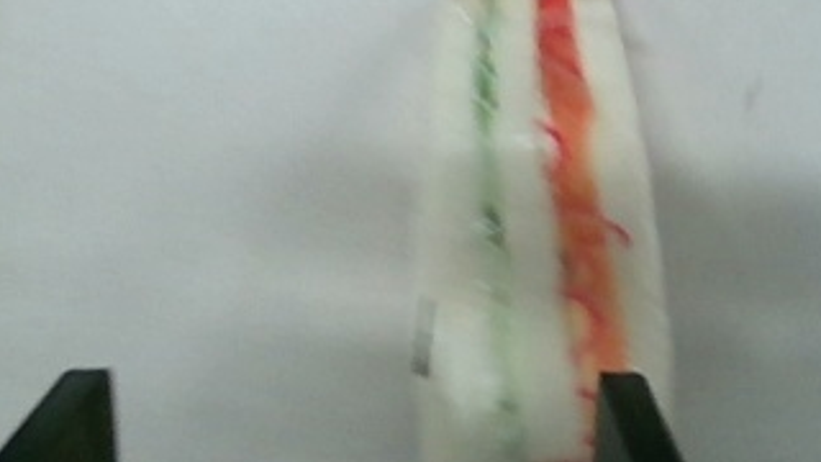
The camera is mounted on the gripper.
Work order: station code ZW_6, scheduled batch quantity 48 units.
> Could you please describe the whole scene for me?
A layered item that looks like a sandwich lies on a plain, pale surface, with pale layers separated by a green strip and a red-orange strip. The dark tips of a gripper show at the bottom of the view, and the picture is rather blurry.
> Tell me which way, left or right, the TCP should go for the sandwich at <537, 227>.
Right
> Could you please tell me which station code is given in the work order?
The station code given in the work order is ZW_6.
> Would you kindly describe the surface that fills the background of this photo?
It is a plain, pale grey or whitish surface.
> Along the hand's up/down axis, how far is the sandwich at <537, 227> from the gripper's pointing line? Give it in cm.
Up 0.4 centimetres
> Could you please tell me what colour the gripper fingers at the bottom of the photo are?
The gripper fingers are black.
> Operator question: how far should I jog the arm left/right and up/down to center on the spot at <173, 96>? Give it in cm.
Left 6.3 centimetres, up 2.7 centimetres
